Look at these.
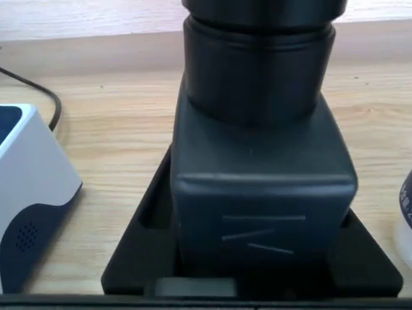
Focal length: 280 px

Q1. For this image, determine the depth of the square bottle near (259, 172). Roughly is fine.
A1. 6 cm

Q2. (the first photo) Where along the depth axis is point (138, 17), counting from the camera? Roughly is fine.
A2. 42 cm

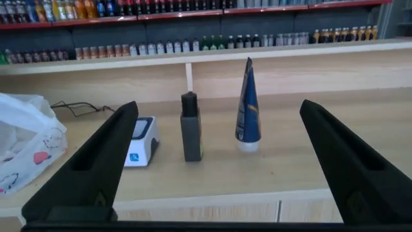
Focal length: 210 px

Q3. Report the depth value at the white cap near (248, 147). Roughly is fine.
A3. 44 cm

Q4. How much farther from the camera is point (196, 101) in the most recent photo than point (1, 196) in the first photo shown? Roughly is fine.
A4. 26 cm

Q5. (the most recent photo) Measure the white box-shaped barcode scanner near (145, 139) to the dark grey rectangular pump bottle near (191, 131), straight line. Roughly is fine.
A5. 9 cm

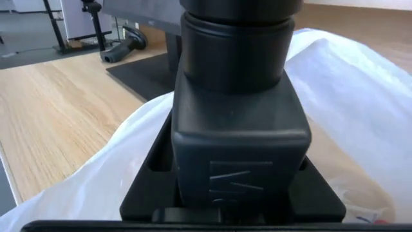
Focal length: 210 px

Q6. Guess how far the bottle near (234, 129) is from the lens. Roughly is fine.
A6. 6 cm

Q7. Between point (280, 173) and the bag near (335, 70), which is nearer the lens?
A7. Point (280, 173)

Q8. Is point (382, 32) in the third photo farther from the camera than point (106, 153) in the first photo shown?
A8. Yes

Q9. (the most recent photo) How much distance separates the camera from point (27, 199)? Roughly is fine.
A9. 22 cm

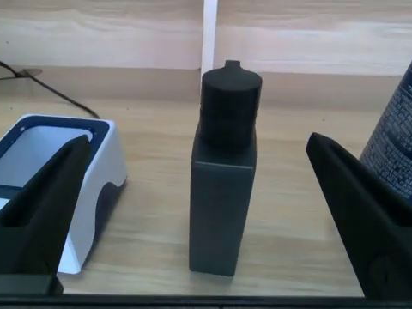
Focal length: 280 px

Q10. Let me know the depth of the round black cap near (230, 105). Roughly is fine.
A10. 13 cm

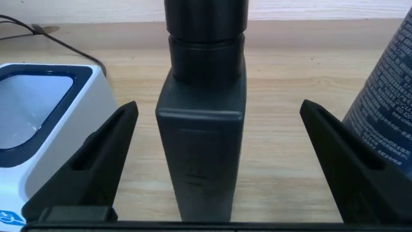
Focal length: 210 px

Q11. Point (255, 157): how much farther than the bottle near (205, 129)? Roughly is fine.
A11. 12 cm

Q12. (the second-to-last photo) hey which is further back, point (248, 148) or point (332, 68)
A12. Point (332, 68)

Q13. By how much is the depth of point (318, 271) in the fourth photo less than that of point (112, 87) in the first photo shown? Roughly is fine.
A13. 10 cm

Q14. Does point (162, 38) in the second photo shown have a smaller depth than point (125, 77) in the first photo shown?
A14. No

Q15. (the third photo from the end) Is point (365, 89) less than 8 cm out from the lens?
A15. No

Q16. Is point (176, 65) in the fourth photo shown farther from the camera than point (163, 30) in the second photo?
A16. No

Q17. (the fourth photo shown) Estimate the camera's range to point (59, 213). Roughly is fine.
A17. 9 cm

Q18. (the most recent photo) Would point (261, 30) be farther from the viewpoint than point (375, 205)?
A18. Yes

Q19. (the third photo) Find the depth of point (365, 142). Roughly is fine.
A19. 15 cm

